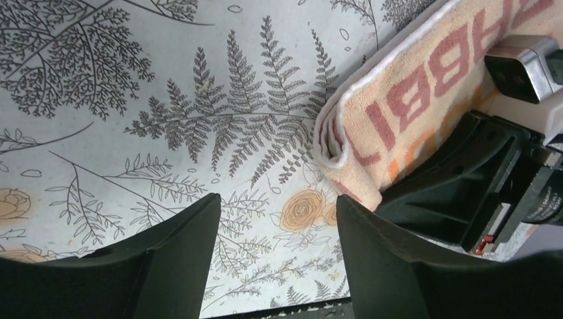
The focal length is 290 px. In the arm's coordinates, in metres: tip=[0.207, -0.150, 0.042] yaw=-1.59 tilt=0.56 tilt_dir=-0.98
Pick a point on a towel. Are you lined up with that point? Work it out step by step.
Towel: at (390, 116)
Where the gripper would land: (249, 162)
Error right in the image: about 0.097 m
Error up in the image: about 0.019 m
Image right, in the arm's axes = (cos(yaw), sin(yaw)) = (cos(-1.59), sin(-1.59)) = (-0.019, -1.000)
Image up, in the arm's axes = (-sin(yaw), cos(yaw)) = (1.000, -0.019)
Move = error right * image right + error up * image up = 0.097 * (-0.019, -1.000) + 0.019 * (1.000, -0.019) = (0.017, -0.097) m
New position = tip + move = (0.207, -0.150) + (0.017, -0.097) = (0.224, -0.247) m
Length of the move = sqrt(0.017^2 + (-0.097)^2) = 0.098 m
Lined up (within 0.02 m)? 0.098 >= 0.02, so no
